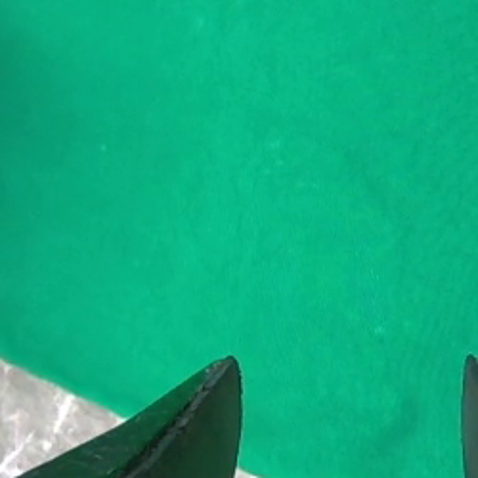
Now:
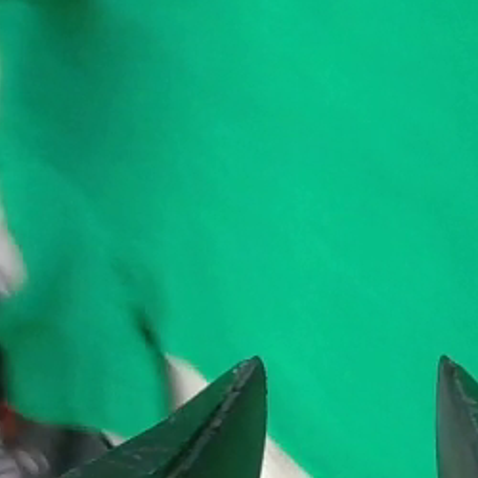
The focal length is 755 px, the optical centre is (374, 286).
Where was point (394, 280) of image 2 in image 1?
[85, 171]
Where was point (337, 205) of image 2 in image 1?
[31, 124]
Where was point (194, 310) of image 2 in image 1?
out of view
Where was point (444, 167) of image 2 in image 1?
[105, 59]
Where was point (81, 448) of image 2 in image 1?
out of view
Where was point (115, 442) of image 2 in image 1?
out of view
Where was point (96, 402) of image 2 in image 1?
out of view
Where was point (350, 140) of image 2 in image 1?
[32, 64]
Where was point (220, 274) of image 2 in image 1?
out of view
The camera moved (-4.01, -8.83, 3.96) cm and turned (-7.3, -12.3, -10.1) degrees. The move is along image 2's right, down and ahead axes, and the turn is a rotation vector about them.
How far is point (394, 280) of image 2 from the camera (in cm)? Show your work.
Match in image 1: (85, 171)
Lens distortion: small
Corrected for the turn = (85, 171) rotated by (7.3, 12.3, 10.1) degrees = (285, 45)
Shift in y = 45 - 280 = -235 px
Pixels from centre = 45 - 286 = -241 px
Depth = (focal length * move down - pixels from centre * move ahead) / shift = (755 * (-8.83) - (-241) * 3.96) / (-235) = (-6666.65 - (-954.36)) / (-235) = -5712.29 / (-235) = 24.3 cm
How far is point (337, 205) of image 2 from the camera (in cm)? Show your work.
Match in image 1: (31, 124)
Lens distortion: small
Corrected for the turn = (31, 124) rotated by (7.3, 12.3, 10.1) degrees = (242, -8)
Shift in y = -8 - 205 = -213 px
Pixels from centre = -8 - 286 = -294 px
Depth = (focal length * move down - pixels from centre * move ahead) / shift = (755 * (-8.83) - (-294) * 3.96) / (-213) = (-6666.65 - (-1164.24)) / (-213) = -5502.41 / (-213) = 25.8 cm
